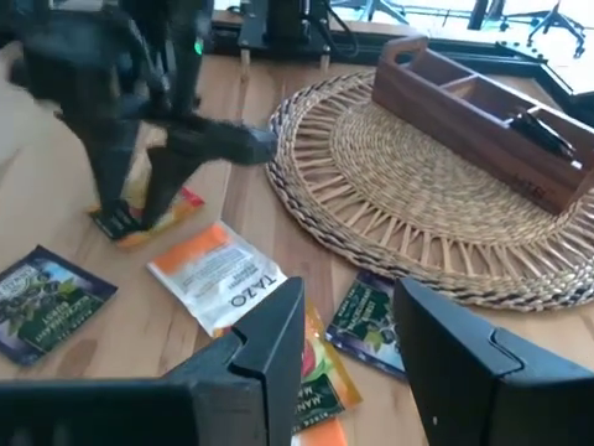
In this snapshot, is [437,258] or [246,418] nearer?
[246,418]

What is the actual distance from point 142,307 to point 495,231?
0.906 ft

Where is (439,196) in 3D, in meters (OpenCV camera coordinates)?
(0.128, -0.024, 0.352)

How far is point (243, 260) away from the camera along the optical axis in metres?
0.292

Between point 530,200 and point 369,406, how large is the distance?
0.814 feet

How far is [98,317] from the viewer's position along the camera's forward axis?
25.8cm

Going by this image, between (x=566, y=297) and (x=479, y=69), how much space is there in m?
0.398

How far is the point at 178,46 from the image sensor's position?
0.252 m

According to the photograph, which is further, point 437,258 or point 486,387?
point 437,258

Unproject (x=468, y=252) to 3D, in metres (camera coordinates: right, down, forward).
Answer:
(0.135, 0.023, 0.307)

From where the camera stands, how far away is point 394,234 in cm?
31.8

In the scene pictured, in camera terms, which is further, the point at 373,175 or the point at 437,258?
the point at 373,175

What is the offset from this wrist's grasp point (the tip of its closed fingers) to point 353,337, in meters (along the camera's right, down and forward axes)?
(0.020, 0.053, 0.143)

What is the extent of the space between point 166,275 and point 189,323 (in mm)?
43

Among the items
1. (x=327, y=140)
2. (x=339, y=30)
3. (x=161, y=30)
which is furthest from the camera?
(x=339, y=30)

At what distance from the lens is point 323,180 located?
1.190ft

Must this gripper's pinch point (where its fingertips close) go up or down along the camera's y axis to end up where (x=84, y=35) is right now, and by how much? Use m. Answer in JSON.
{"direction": "up", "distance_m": 0.116}

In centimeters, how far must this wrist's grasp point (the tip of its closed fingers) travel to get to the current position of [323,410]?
13.9

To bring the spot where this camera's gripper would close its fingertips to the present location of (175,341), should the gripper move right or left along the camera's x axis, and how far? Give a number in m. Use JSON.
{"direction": "left", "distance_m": 0.091}

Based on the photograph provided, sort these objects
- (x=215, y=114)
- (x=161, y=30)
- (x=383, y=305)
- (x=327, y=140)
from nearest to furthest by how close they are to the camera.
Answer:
(x=161, y=30)
(x=383, y=305)
(x=327, y=140)
(x=215, y=114)

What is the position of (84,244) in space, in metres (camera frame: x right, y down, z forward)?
(-0.155, 0.016, 0.300)

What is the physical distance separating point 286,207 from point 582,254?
0.243m

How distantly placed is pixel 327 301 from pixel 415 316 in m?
0.190

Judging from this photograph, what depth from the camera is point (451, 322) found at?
7.5 cm

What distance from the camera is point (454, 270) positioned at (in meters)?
0.293

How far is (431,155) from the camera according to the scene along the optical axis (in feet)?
1.302

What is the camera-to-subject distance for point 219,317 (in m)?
0.258
